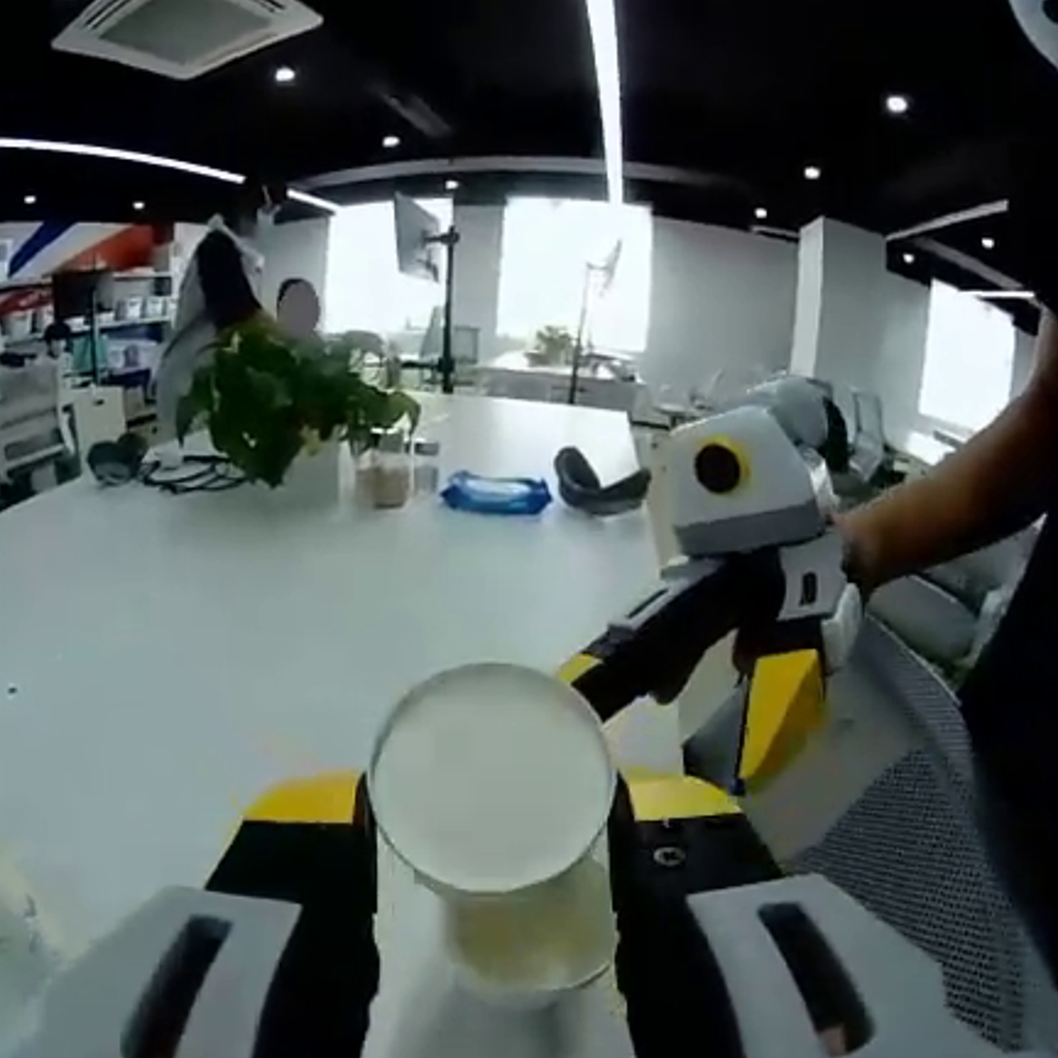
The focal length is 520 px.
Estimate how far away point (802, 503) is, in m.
0.197
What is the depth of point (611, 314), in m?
5.151
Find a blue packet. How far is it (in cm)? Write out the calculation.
Position in the image: (468, 493)
Edge pixels: (444, 488), (549, 500)
Span in pixels = sqrt((549 - 444)^2 + (500 - 488)^2) = 106 px
Real span ≈ 17.4 cm
Distance = focal length * real span / span in pixels = 520 * 17.4 / 106 = 85.4 cm
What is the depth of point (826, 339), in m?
3.749
